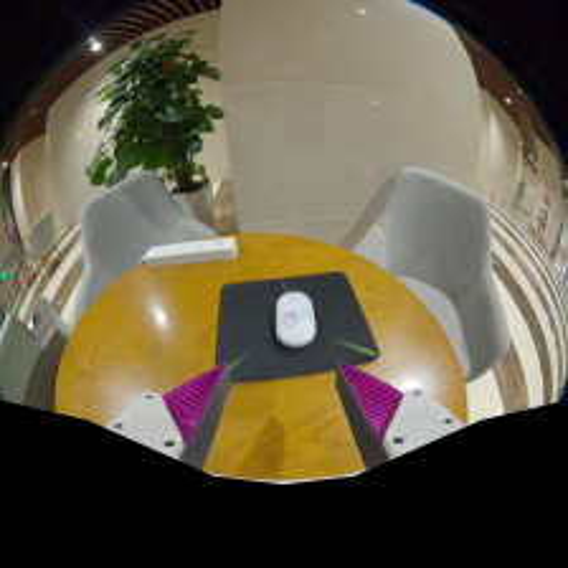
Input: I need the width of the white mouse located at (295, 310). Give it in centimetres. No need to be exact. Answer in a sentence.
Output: Width-wise, the white mouse located at (295, 310) comes in at 5 centimetres.
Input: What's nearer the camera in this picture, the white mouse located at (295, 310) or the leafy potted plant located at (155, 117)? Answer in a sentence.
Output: Of the white mouse located at (295, 310) and the leafy potted plant located at (155, 117), the one in front from the camera's view is the white mouse.
